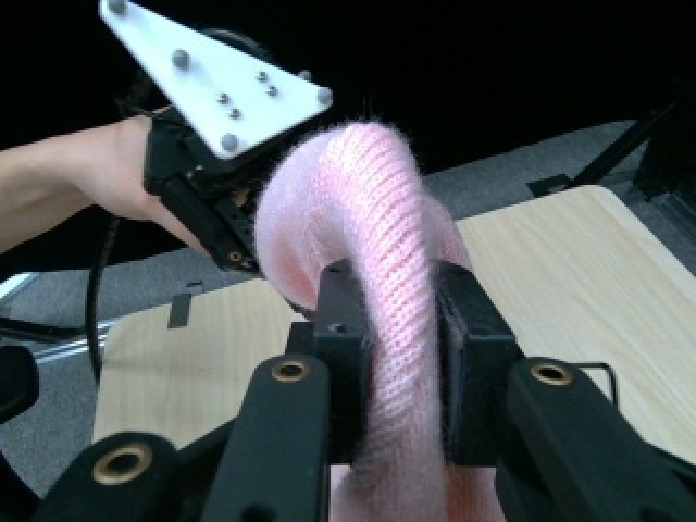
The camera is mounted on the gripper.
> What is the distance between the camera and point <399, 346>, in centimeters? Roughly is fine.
Seen from the camera, point <399, 346> lies at a depth of 8 cm.
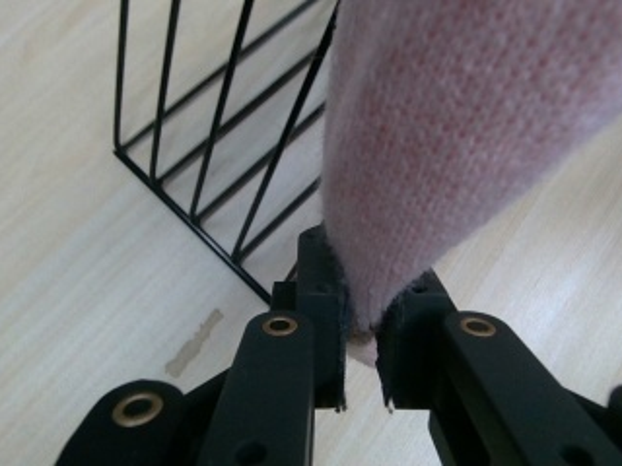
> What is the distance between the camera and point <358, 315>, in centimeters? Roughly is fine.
Seen from the camera, point <358, 315> lies at a depth of 9 cm.
